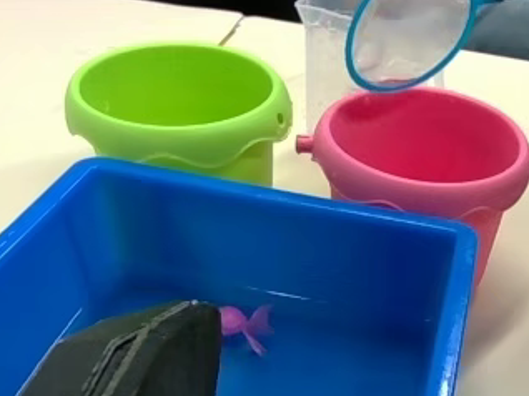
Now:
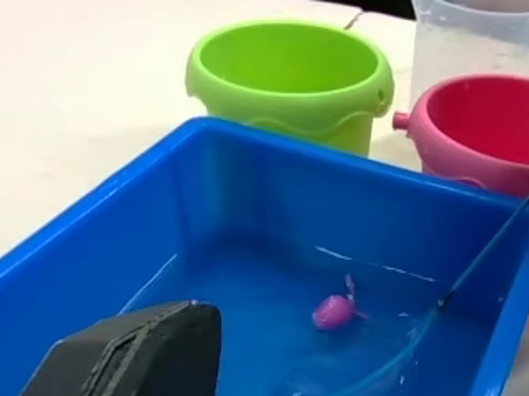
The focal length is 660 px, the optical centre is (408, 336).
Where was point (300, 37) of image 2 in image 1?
[185, 59]
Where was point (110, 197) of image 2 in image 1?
[1, 261]
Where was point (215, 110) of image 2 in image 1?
[104, 149]
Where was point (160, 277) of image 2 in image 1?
[66, 334]
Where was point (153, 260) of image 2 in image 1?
[57, 318]
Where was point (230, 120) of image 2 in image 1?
[122, 159]
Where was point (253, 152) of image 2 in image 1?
[152, 191]
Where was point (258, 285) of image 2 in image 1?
hidden
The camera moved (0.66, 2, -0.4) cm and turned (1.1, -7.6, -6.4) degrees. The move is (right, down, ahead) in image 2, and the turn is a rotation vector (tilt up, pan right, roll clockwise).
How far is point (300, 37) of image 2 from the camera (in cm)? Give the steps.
In image 1: (185, 59)
Lens distortion: small
Corrected for the turn = (185, 59) rotated by (-1.1, 7.6, 6.4) degrees = (310, 65)
Parallax in y = 65 − 37 = 28 px
Pixels from centre = 65 − 336 = -271 px
Depth = (focal length × move down − pixels from centre × move ahead) ÷ parallax = (660 × 2 − (-271) × (-0.4)) ÷ 28 = (1320 − 108.4) ÷ 28 = 1211.6 ÷ 28 = 43.3 cm
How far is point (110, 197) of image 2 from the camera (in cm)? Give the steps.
In image 1: (1, 261)
Lens distortion: small
Corrected for the turn = (1, 261) rotated by (-1.1, 7.6, 6.4) degrees = (123, 241)
Parallax in y = 241 − 197 = 44 px
Pixels from centre = 241 − 336 = -95 px
Depth = (focal length × move down − pixels from centre × move ahead) ÷ parallax = (660 × 2 − (-95) × (-0.4)) ÷ 44 = (1320 − 38) ÷ 44 = 1282 ÷ 44 = 29.1 cm
